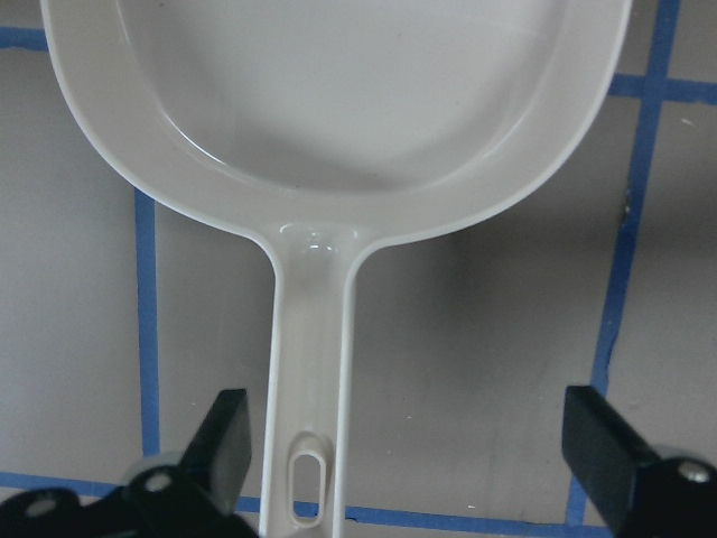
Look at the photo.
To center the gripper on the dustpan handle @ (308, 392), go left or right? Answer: left
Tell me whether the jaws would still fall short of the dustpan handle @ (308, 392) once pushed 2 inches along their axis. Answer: no
